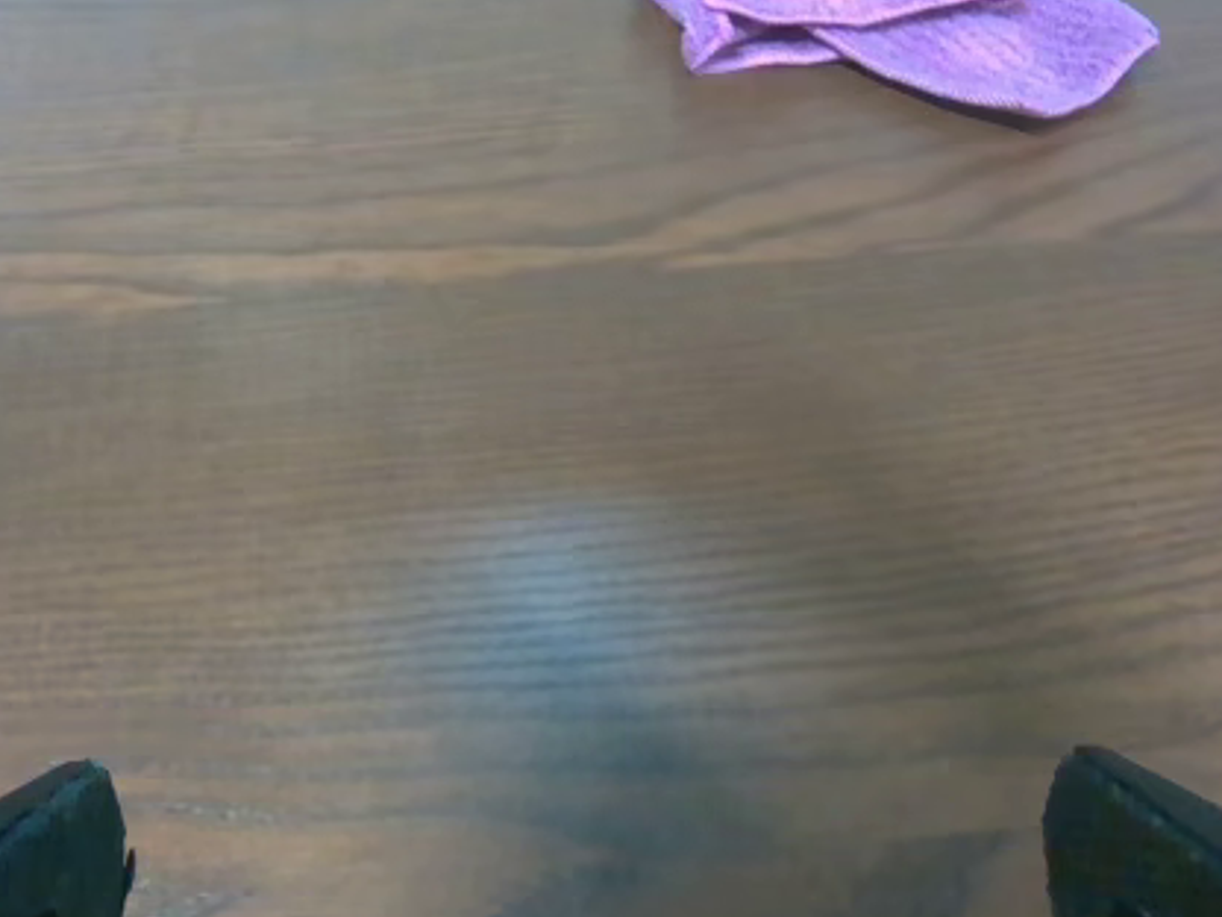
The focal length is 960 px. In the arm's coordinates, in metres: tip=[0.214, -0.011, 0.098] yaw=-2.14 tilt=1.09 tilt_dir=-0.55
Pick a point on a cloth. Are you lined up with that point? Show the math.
Cloth: at (994, 30)
Going straight down, the gripper lands: below the picture
Error right in the picture ≈ 0.157 m
Error up in the picture ≈ 0.321 m
Picture right, in the arm's axes = (cos(yaw), sin(yaw)) = (cos(-2.14), sin(-2.14)) = (-0.539, -0.842)
Picture up, in the arm's axes = (-sin(yaw), cos(yaw)) = (0.842, -0.539)
Move = error right × picture right + error up × picture up = 0.157 × (-0.539, -0.842) + 0.321 × (0.842, -0.539) = (0.186, -0.305) m
Target = tip + move = (0.214, -0.011) + (0.186, -0.305) = (0.400, -0.316) m
Distance to move = √(0.186² + (-0.305)²) = 0.357 m
Lined up (within 0.02 m)? 0.357 ≥ 0.02, so no
